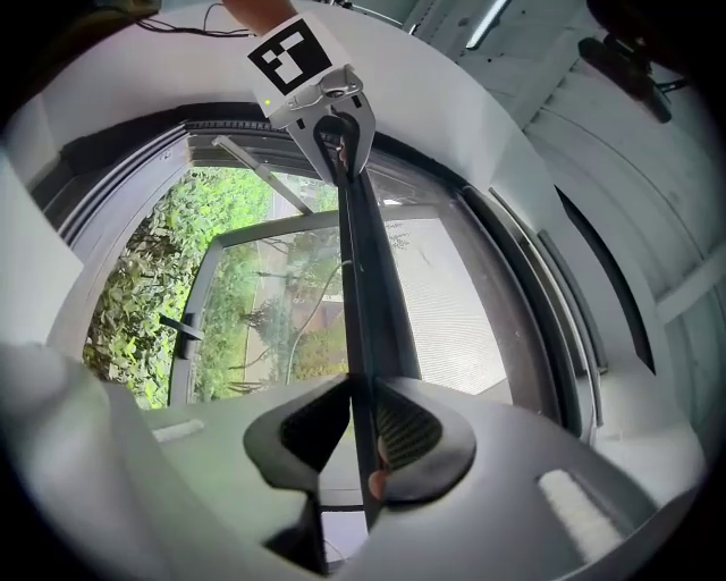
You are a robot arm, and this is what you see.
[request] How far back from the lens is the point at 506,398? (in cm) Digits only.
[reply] 25
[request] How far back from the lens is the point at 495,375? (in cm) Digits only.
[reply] 28
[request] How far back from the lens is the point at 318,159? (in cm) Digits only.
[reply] 18
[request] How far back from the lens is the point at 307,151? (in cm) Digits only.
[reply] 17
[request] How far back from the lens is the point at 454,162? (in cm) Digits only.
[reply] 38
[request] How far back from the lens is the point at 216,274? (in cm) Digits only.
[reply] 44
